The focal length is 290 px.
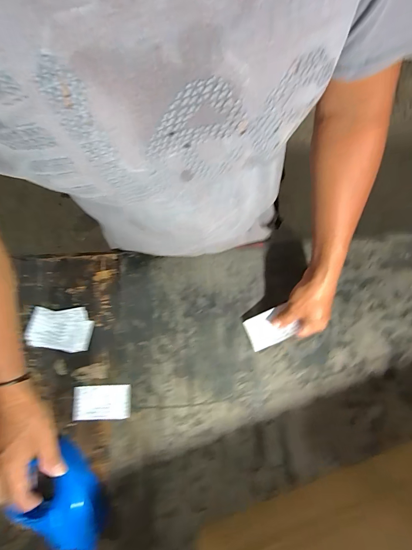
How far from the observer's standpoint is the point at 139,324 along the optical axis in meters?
0.518

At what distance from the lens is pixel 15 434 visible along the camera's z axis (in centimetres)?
34.8

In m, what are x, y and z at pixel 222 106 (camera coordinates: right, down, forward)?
(0.011, -0.115, 0.198)

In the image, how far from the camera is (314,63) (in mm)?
189

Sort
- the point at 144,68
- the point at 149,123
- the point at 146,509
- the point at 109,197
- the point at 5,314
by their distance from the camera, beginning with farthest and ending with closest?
1. the point at 146,509
2. the point at 5,314
3. the point at 109,197
4. the point at 149,123
5. the point at 144,68

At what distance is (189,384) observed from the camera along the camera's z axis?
0.503 m

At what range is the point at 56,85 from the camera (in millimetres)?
163

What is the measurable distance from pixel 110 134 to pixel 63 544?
1.709ft

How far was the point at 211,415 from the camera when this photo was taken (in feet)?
1.611

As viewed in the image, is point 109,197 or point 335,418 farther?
point 335,418

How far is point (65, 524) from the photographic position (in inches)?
15.93

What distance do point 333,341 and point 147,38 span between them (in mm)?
510

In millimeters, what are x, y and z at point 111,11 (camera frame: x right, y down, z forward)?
(-46, -129, 143)

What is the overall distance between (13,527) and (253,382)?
0.419 metres

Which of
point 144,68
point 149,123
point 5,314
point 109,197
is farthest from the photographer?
point 5,314

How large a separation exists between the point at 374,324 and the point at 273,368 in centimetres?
20.3

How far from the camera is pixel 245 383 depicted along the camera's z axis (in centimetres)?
50.2

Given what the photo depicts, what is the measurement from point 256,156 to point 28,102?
170mm

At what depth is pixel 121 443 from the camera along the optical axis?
48.3cm

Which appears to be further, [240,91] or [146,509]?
[146,509]

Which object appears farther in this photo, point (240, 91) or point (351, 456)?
point (351, 456)

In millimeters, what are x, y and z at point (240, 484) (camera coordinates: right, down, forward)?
(55, 334, 465)

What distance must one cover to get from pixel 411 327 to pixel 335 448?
0.817ft
